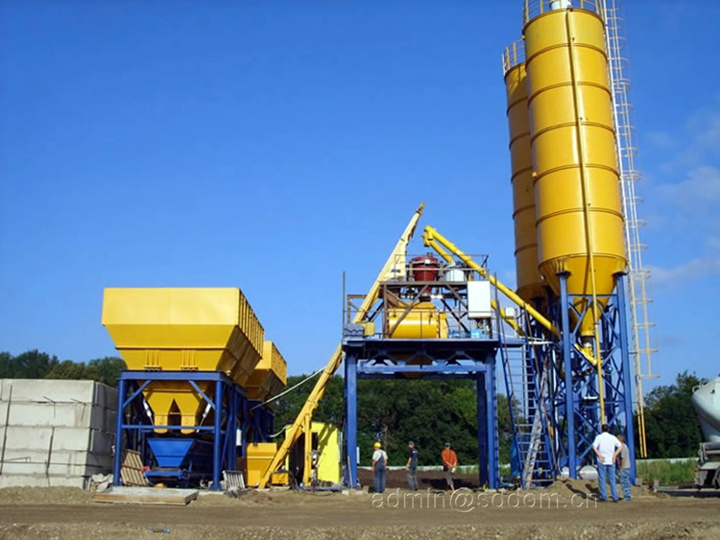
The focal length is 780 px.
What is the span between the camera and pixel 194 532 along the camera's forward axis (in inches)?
454

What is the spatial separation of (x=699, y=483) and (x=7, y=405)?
19396 mm

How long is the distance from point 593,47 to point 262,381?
17.4 metres

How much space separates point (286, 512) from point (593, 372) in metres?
14.3

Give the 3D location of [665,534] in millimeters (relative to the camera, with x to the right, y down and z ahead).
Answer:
(4401, 3813, 11242)

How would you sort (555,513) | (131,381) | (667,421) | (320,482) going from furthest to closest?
1. (667,421)
2. (320,482)
3. (131,381)
4. (555,513)

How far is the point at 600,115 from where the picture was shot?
2588 centimetres

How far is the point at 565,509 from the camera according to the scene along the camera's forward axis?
1515 cm

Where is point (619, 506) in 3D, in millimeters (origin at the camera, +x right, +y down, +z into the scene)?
(5179, 4729, 15578)

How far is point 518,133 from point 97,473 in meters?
19.4

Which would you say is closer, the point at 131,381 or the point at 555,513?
the point at 555,513

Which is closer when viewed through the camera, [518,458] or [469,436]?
[518,458]

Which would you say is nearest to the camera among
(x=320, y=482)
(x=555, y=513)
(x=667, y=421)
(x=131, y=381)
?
(x=555, y=513)

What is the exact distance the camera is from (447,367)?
80.1 ft

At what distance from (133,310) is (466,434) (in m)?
42.8

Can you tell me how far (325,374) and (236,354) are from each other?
4721mm

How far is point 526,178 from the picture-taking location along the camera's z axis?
2973 cm

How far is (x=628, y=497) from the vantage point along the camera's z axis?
16922 millimetres

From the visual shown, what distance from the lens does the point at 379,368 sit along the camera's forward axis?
80.9 ft

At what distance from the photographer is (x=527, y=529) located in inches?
459

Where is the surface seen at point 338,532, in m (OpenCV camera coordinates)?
(-0.32, 3.93, 11.67)

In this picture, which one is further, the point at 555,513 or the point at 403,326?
the point at 403,326

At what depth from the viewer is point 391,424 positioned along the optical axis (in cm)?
6203
